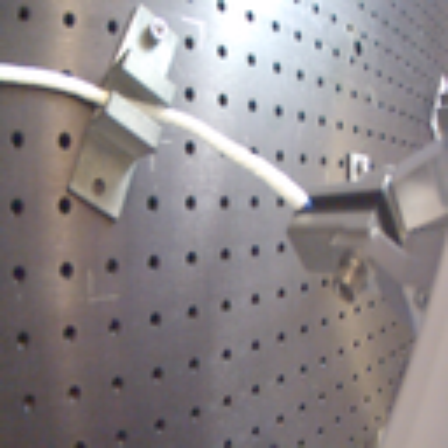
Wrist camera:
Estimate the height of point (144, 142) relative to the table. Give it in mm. 26
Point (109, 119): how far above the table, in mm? 24
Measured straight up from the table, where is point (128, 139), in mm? 19
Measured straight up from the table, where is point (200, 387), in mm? 0
